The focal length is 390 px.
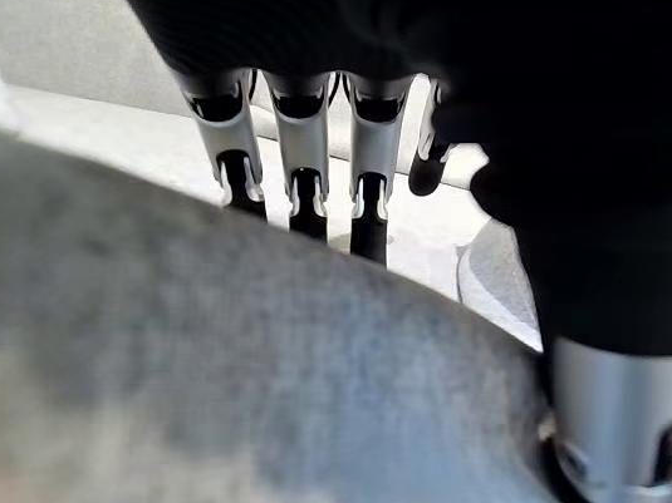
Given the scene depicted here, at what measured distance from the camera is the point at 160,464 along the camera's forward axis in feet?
0.197

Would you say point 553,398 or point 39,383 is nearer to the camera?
point 39,383

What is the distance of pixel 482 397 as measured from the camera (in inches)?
3.30

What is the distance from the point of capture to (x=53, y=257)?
6.5cm

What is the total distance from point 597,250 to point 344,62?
2.12 inches

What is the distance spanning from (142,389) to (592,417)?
0.268ft

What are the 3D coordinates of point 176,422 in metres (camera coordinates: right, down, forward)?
(-0.026, 0.028, 0.063)

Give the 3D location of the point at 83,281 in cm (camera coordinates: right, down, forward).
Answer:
(-4.2, 0.5, 6.5)

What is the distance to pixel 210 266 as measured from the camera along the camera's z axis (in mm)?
73

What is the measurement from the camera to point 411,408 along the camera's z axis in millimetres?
78

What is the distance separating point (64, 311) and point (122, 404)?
0.058ft

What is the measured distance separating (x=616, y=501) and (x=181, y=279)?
0.102 metres

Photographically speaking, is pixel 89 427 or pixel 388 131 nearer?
pixel 89 427

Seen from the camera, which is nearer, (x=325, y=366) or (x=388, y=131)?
(x=325, y=366)

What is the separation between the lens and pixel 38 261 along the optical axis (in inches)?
2.51

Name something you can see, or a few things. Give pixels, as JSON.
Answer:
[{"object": "cloth", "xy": [181, 368]}]

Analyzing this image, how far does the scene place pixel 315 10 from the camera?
0.209 ft

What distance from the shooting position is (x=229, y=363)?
6.9cm
